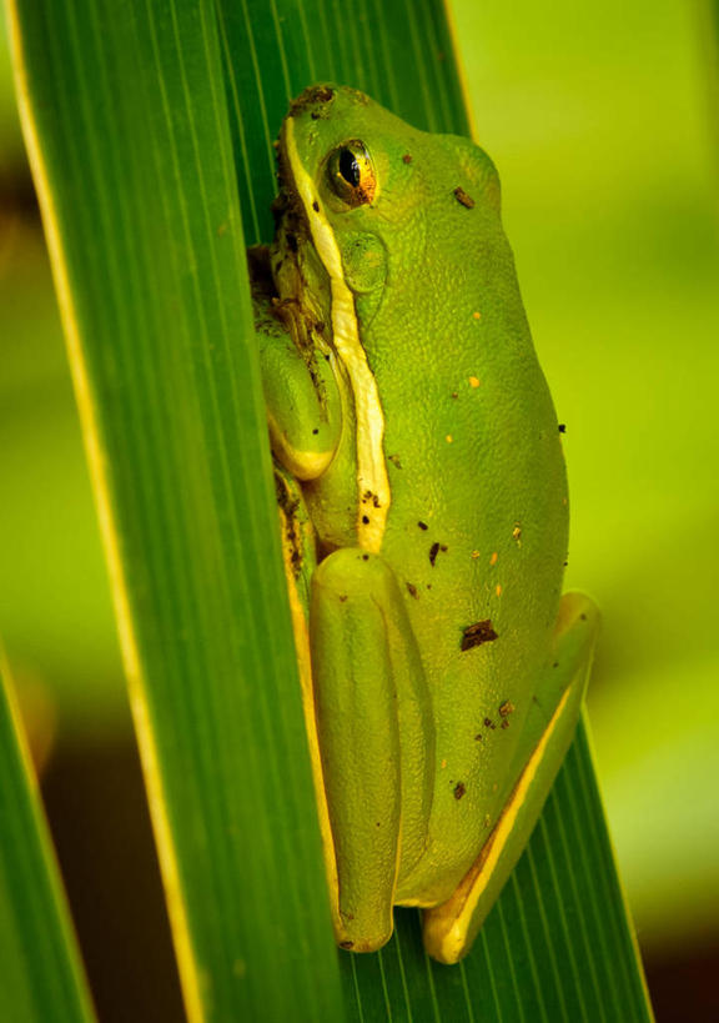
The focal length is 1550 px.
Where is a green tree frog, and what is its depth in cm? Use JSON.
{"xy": [415, 516], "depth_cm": 8.1}
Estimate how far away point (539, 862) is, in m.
0.09
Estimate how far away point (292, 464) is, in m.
0.08
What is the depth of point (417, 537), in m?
0.08
